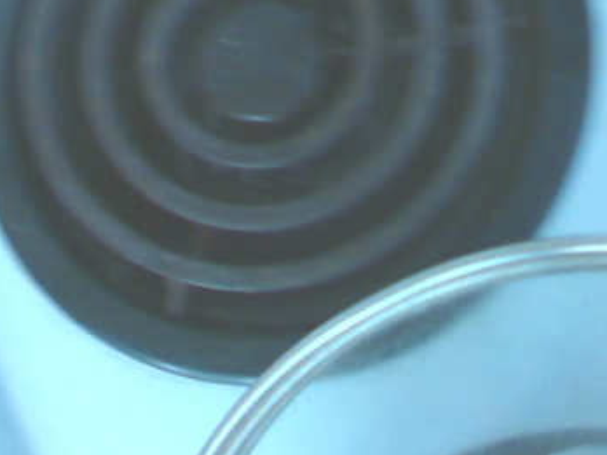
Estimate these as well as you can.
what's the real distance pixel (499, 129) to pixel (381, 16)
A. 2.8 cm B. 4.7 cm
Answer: B. 4.7 cm
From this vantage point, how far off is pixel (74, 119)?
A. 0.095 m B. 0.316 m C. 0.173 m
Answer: B. 0.316 m
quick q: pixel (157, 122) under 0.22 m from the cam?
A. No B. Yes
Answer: A. No
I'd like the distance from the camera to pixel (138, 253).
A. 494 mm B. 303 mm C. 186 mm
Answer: B. 303 mm
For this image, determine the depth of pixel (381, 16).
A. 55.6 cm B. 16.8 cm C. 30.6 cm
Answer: C. 30.6 cm
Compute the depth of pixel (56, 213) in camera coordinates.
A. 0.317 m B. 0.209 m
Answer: A. 0.317 m
